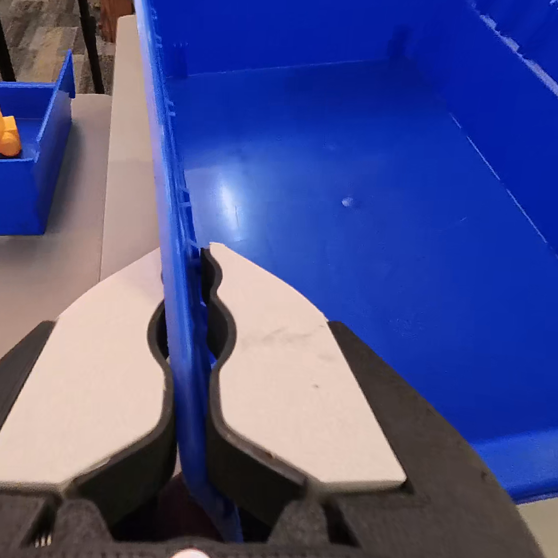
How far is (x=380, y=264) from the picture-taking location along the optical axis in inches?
9.16

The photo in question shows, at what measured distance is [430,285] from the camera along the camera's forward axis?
0.230 meters

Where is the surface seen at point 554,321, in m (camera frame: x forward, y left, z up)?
(0.228, -0.122, -0.020)

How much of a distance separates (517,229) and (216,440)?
0.233m

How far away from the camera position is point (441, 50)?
30.5 centimetres

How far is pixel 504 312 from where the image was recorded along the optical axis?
0.227 metres

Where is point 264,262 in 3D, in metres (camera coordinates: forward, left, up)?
(0.223, 0.010, 0.008)

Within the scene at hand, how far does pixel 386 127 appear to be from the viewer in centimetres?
29.0

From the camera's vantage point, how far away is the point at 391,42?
322 millimetres

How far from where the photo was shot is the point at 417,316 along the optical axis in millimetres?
219

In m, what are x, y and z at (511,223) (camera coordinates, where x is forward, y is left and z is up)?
(0.257, -0.118, 0.029)

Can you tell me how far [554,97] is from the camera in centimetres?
24.0

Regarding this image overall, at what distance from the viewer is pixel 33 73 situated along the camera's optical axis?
2.084 m
